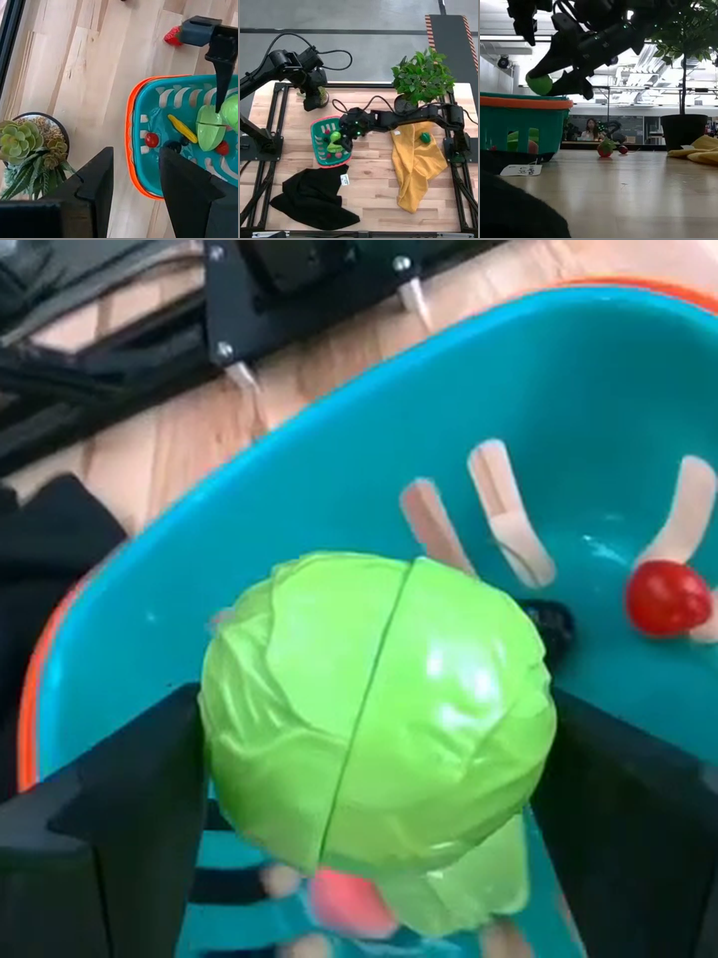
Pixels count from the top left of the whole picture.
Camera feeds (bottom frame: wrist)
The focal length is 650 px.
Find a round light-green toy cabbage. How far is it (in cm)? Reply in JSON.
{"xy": [382, 737], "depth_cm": 8.0}
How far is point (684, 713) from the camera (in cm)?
20.4
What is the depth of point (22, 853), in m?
0.050
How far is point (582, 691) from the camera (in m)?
0.220
